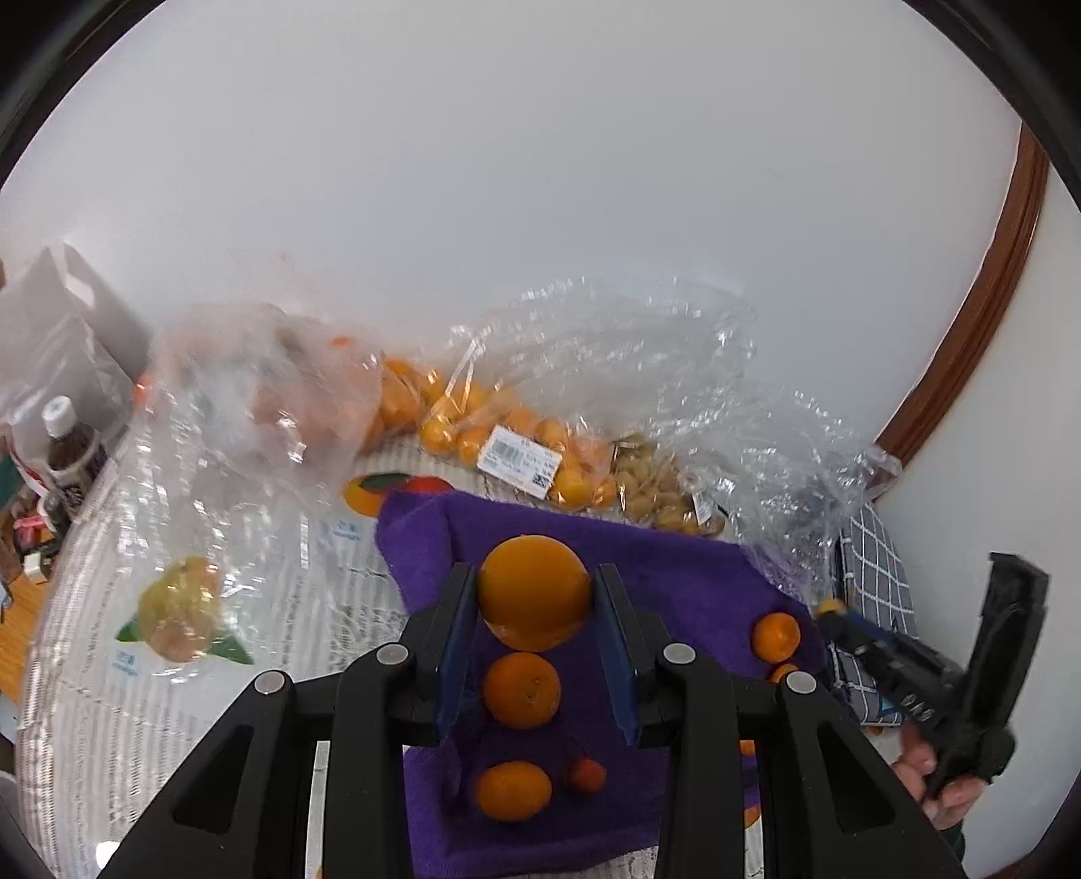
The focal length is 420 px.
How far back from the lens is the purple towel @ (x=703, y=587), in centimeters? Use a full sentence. Measured from the camera, the purple towel @ (x=703, y=587) is 32.3 centimeters away.
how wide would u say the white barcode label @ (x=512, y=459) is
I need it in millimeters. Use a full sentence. To fit around the white barcode label @ (x=512, y=459), the fingers should spread 38 millimeters.
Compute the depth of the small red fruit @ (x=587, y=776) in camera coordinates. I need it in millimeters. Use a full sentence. The z-distance from the camera to the small red fruit @ (x=587, y=776) is 167 millimeters.
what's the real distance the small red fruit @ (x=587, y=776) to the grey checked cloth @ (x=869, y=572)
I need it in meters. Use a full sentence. From the small red fruit @ (x=587, y=776) to the grey checked cloth @ (x=869, y=572) it is 0.452 meters.
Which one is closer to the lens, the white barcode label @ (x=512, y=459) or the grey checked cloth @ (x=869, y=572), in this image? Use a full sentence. Between the grey checked cloth @ (x=869, y=572) and the white barcode label @ (x=512, y=459), the nearer to the camera turns out to be the white barcode label.
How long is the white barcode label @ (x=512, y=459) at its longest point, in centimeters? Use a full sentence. Along its longest axis, the white barcode label @ (x=512, y=459) measures 5.9 centimeters.
